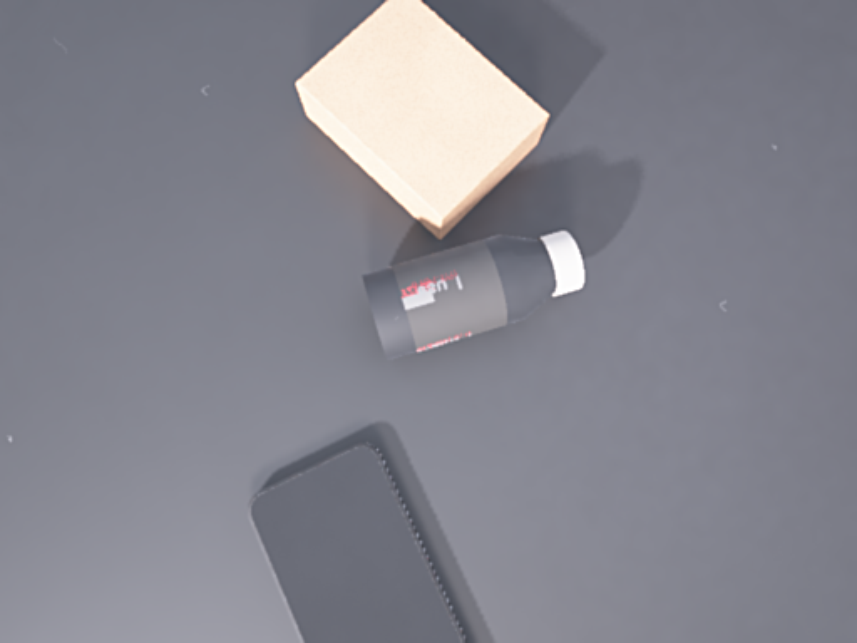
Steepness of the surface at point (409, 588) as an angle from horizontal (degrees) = 0°
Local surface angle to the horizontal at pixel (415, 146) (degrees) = 0°
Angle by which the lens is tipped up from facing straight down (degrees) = 10°
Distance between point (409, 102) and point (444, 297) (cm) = 10.4cm
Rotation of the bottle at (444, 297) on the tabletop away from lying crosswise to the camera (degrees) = 17°
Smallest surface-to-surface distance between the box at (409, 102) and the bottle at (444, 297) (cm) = 1.3cm
